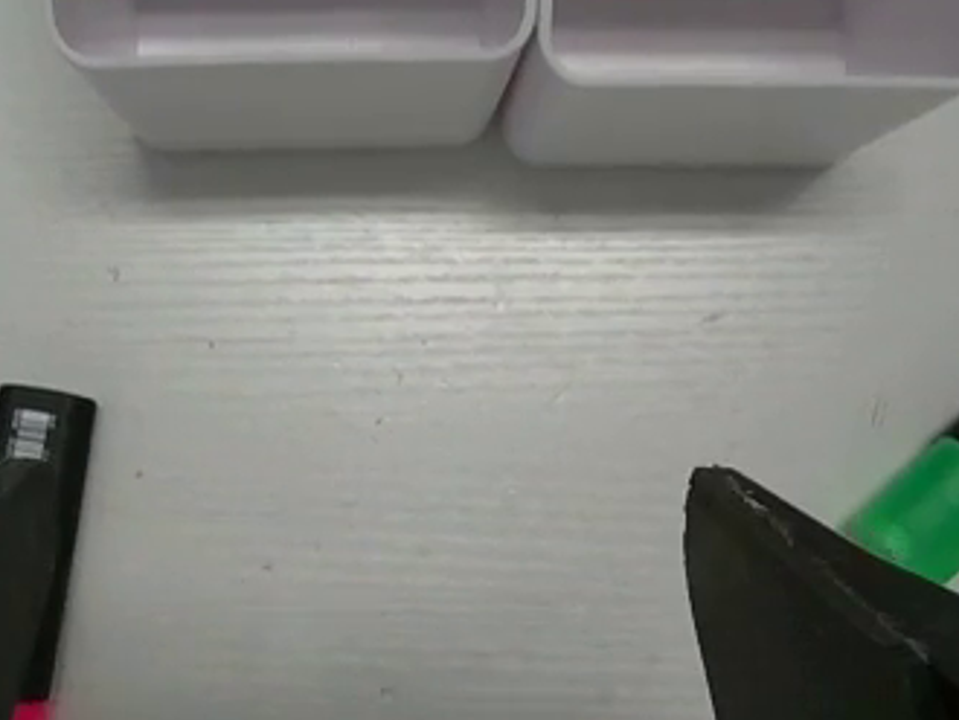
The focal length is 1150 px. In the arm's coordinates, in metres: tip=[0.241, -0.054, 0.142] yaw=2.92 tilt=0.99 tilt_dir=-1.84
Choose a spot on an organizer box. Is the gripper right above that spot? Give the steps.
Organizer box: at (312, 91)
Where the gripper would land: (350, 485)
Error right in the image ≈ -0.009 m
Error up in the image ≈ 0.082 m
Image right, in the arm's axes = (cos(yaw), sin(yaw)) = (cos(2.92), sin(2.92)) = (-0.976, 0.220)
Image up, in the arm's axes = (-sin(yaw), cos(yaw)) = (-0.220, -0.976)
Move = error right × image right + error up × image up = -0.009 × (-0.976, 0.220) + 0.082 × (-0.220, -0.976) = (-0.009, -0.082) m
Goal = tip + move = (0.241, -0.054) + (-0.009, -0.082) = (0.232, -0.136) m
Distance to move = √((-0.009)² + (-0.082)²) = 0.082 m
Lined up (within 0.02 m)? 0.082 ≥ 0.02, so no
